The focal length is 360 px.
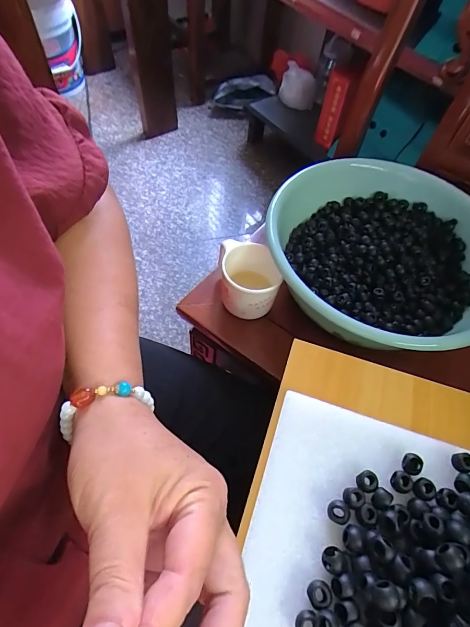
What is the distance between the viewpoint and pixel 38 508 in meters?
0.21

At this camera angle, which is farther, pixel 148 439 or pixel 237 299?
pixel 237 299

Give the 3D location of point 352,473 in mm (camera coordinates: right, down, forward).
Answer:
(93, 127, 284)

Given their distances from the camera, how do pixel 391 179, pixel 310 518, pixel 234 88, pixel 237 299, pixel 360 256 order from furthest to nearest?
pixel 234 88
pixel 391 179
pixel 360 256
pixel 237 299
pixel 310 518

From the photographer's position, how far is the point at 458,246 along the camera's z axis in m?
0.55

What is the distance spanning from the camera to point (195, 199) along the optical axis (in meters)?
1.34

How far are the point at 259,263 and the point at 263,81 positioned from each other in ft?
7.23

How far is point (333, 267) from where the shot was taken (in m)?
0.51

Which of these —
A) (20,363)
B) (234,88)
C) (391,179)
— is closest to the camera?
(20,363)

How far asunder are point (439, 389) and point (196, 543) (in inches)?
11.06

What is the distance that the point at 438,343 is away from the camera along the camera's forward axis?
15.07 inches

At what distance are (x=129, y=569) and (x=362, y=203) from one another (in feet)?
1.90

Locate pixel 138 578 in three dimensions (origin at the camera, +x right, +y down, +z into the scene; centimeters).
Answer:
(-3.9, 10.8, 14.5)

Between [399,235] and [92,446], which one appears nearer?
[92,446]

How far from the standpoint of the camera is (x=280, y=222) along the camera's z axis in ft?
1.98

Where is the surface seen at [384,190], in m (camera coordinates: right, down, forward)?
(0.250, -0.207, 0.599)

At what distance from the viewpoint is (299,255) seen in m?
0.51

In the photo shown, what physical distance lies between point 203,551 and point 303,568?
13.1cm

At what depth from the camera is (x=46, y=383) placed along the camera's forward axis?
0.19 meters

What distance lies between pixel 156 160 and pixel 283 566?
1.55 metres

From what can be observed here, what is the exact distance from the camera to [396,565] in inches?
9.14

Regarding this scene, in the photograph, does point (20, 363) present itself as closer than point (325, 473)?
Yes

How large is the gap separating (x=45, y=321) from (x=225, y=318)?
0.30 m
